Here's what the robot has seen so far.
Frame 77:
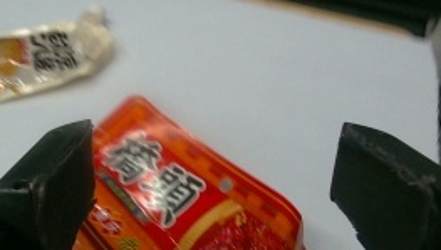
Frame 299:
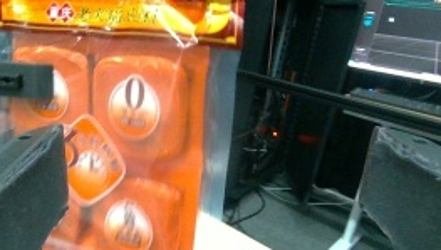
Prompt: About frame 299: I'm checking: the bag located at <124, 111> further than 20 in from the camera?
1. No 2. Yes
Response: 1.

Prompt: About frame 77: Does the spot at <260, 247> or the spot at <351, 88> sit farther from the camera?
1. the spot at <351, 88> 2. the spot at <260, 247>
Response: 1.

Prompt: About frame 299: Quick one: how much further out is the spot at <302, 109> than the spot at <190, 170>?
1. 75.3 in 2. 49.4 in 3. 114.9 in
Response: 1.

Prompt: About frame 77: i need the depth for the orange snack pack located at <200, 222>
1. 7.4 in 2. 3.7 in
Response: 1.

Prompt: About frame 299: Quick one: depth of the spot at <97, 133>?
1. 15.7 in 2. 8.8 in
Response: 2.

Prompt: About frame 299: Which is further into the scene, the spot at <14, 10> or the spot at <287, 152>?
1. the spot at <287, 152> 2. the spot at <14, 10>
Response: 1.

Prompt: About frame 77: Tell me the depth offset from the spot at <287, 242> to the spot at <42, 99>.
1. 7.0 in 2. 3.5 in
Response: 2.

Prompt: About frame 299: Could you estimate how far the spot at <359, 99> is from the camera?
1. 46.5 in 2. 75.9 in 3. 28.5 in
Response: 1.

